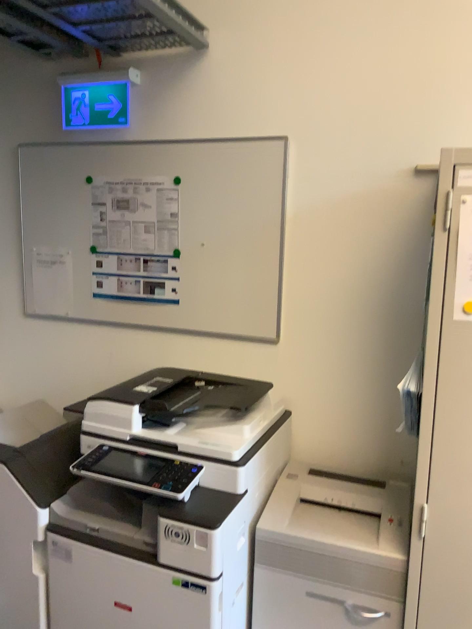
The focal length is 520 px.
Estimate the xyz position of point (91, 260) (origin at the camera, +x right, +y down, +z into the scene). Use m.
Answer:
(-0.61, -0.20, 2.21)

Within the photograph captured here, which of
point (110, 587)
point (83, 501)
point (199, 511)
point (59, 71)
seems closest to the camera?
point (199, 511)

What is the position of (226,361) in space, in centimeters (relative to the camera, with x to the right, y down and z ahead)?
(-4, 21, 208)

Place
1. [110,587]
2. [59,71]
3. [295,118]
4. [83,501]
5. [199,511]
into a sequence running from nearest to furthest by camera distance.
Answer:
1. [199,511]
2. [110,587]
3. [83,501]
4. [295,118]
5. [59,71]

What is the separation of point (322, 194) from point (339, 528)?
110cm

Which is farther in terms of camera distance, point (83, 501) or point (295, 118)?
point (295, 118)

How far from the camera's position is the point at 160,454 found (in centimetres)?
161

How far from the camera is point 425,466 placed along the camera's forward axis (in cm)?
136

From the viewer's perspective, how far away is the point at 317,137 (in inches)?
71.9

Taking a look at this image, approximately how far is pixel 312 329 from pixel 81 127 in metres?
1.24

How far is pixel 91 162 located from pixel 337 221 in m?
1.04

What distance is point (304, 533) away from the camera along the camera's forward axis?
5.02 feet

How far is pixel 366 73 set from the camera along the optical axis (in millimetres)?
1739

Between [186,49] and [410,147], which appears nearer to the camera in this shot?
[410,147]

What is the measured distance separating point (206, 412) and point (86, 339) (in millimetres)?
815

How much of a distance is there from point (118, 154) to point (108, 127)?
11cm

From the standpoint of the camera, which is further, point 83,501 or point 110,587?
point 83,501

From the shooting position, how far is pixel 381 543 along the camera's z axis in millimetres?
1475

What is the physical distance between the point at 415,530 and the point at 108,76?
76.9 inches

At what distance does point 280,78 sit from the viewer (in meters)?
1.84

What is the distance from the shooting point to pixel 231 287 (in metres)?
2.01

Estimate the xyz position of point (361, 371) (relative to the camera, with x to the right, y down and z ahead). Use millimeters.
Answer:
(457, 230, 1890)

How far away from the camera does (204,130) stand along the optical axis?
1964 mm
